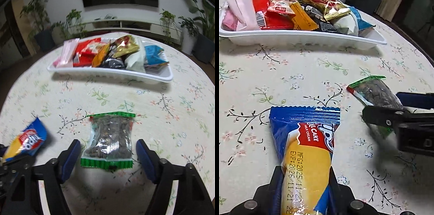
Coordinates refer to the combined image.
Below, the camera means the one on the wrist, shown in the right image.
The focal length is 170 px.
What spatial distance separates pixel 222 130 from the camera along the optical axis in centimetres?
13.2

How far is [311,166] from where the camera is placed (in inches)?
3.98

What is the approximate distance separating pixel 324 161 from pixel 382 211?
8.1 cm

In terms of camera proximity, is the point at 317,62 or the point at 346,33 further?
the point at 346,33

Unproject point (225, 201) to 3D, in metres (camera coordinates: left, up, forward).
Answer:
(0.073, -0.068, 0.097)

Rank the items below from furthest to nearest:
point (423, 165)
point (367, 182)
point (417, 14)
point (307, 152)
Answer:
point (417, 14) → point (423, 165) → point (367, 182) → point (307, 152)

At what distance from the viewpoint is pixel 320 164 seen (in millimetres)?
104

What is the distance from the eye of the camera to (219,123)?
0.14 metres

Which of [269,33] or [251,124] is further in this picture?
[269,33]

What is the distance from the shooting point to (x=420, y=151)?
4.38 inches

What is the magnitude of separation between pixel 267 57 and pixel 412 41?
254.6 centimetres

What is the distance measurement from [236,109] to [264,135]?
4.1cm

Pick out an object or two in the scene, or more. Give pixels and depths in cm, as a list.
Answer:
- white tray (297,38): 23.2 cm
- seed bag (379,94): 20.5 cm

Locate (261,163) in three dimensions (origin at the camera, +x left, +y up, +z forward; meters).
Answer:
(0.051, -0.044, 0.127)

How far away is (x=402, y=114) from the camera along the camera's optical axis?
133 millimetres

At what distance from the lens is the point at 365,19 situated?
45.3cm

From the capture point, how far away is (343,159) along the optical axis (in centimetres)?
15.2

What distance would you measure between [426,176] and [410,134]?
0.10 meters
